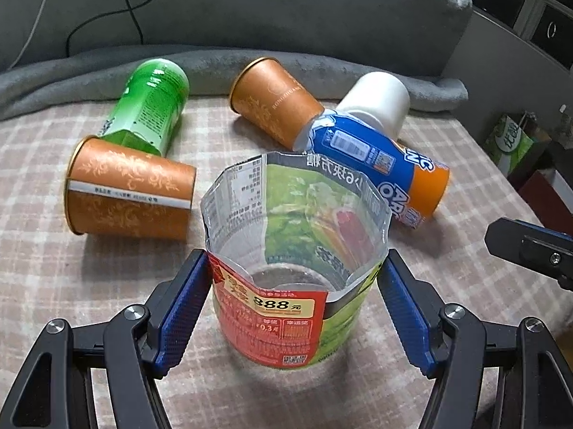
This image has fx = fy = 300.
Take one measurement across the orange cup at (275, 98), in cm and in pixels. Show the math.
Physical size ≈ 5.8 cm
Endpoints: (255, 124), (293, 77)
Apparent size = √((293 − 255)² + (124 − 77)²) = 60 px
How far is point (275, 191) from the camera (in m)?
0.134
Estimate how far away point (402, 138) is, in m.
0.356
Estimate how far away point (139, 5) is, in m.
0.257
